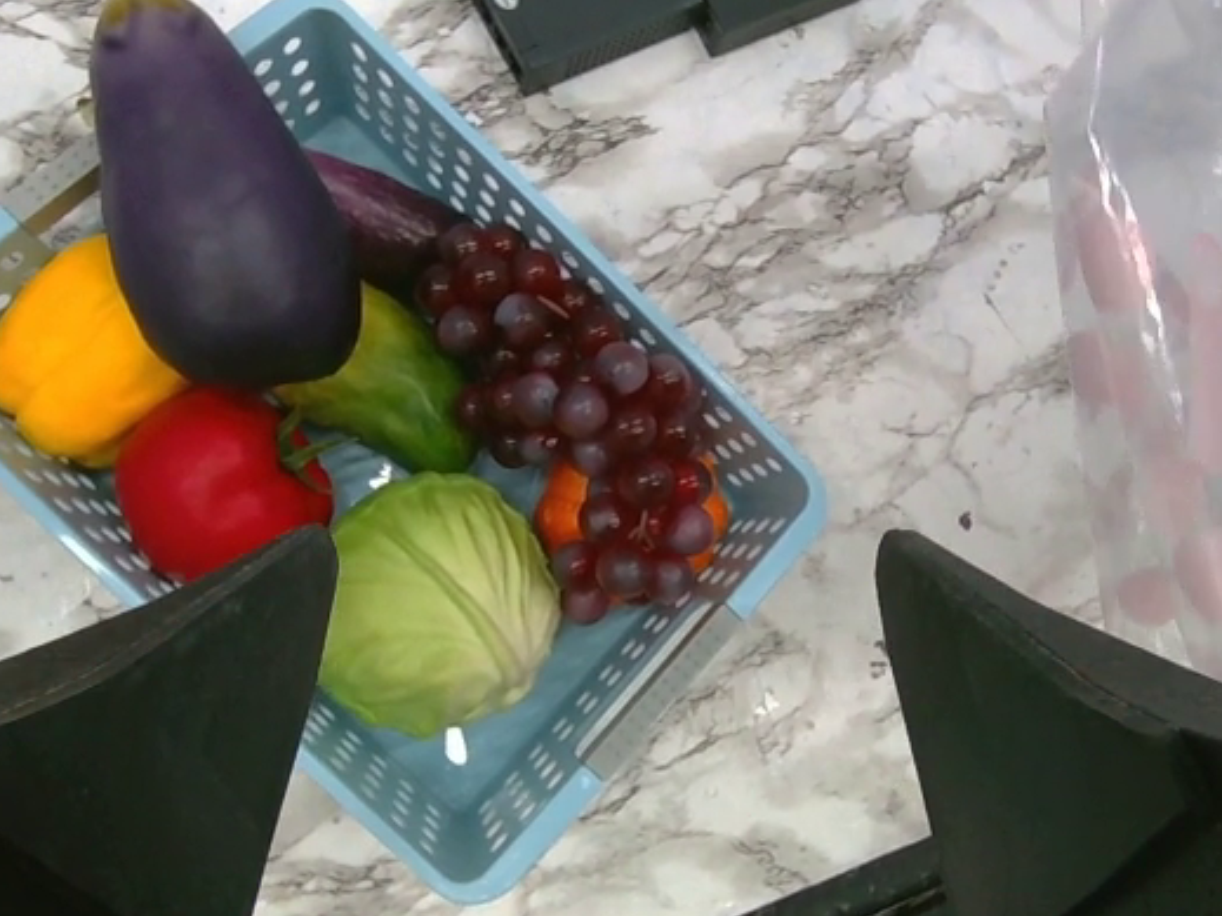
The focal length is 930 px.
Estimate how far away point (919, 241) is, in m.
0.496
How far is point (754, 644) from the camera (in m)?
0.444
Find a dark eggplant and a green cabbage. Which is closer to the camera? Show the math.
Dark eggplant: pixel (215, 187), depth ≈ 29.1 cm
Green cabbage: pixel (439, 599), depth ≈ 32.8 cm
Depths: 29.1 < 32.8
Closer: dark eggplant
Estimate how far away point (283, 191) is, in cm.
30.2
